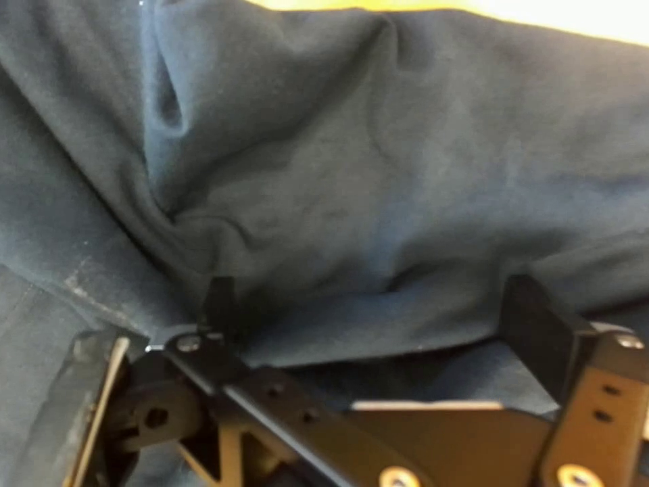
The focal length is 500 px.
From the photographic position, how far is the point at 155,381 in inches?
4.25

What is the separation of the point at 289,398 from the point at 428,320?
0.089 metres

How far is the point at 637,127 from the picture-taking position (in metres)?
0.171

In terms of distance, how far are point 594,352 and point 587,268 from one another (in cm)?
6.8

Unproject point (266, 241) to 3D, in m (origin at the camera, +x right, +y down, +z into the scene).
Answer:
(-0.019, -0.001, 0.161)

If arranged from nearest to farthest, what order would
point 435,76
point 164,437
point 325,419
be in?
point 325,419
point 164,437
point 435,76

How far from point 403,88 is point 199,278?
89 mm

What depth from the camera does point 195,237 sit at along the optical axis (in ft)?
0.514

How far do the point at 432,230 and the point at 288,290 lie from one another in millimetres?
52

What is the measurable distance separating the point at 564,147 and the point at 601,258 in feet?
0.132

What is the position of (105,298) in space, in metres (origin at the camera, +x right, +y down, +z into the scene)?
(-0.067, 0.017, 0.145)

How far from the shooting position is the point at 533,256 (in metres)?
0.176

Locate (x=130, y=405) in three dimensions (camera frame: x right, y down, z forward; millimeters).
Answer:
(-42, 35, 105)

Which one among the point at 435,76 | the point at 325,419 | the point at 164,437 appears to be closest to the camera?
the point at 325,419

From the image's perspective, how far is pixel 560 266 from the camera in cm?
17.6

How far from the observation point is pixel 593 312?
179 millimetres

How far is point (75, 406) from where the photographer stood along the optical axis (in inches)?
3.53

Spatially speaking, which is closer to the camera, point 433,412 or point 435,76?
point 433,412

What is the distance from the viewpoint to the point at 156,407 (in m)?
0.110

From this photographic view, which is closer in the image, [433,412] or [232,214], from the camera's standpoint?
[433,412]

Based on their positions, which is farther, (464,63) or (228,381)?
(464,63)

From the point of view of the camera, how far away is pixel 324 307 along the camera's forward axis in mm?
169

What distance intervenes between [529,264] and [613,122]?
53 mm
